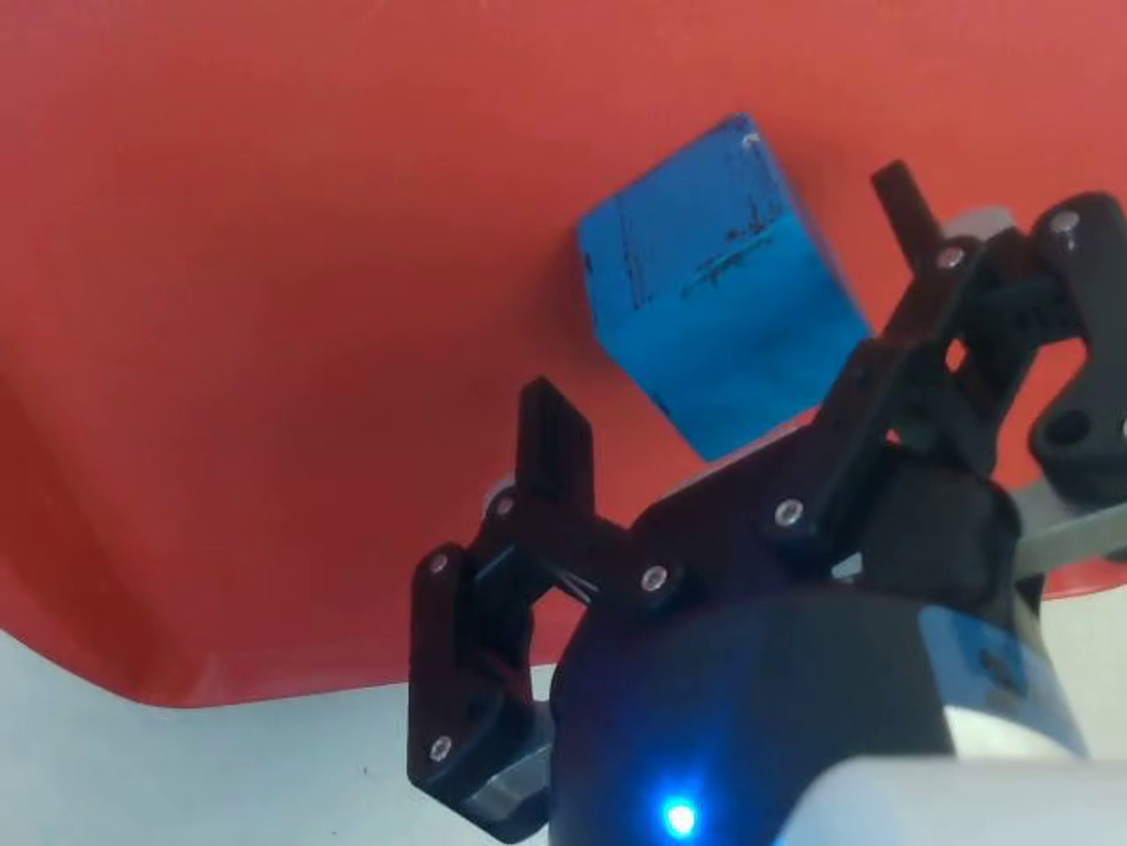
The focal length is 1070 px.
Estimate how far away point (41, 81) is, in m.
0.232
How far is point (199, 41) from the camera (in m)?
0.229
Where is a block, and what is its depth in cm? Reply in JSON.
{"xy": [721, 309], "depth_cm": 22.2}
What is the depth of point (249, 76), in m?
0.235
